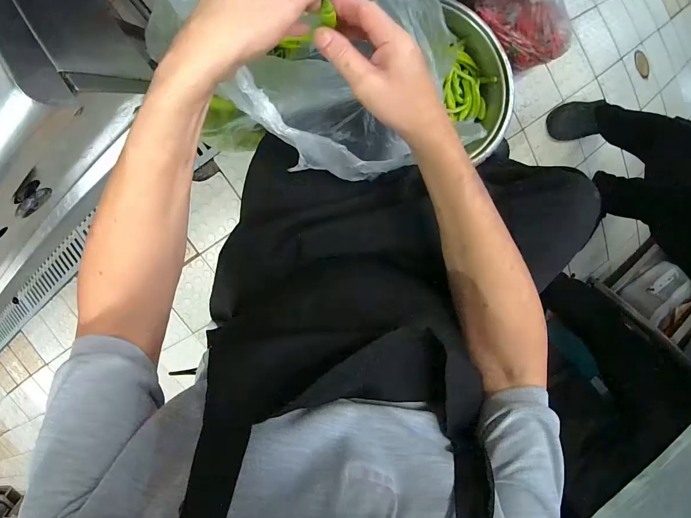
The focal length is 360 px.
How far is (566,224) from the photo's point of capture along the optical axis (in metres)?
0.508

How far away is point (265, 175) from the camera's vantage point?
0.417 m

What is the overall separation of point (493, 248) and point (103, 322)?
0.312 meters

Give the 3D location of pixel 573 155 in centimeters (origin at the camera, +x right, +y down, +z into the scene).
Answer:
(81.2, -33.2, 101.3)

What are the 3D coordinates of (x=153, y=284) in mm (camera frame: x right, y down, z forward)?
(-142, 20, 238)

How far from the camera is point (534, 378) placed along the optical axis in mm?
281

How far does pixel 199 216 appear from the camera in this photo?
978mm

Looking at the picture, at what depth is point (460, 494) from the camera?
9.62 inches

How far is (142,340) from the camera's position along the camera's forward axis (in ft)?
0.798

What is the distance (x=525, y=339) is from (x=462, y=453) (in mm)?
108

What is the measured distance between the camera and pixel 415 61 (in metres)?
0.252

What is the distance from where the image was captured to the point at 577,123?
991 millimetres

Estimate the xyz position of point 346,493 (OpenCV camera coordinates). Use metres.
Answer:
(0.007, 0.130, 0.169)

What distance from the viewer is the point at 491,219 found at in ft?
0.923

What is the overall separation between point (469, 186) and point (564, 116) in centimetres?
104.2

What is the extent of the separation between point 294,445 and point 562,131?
4.025ft

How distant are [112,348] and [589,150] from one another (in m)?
1.426
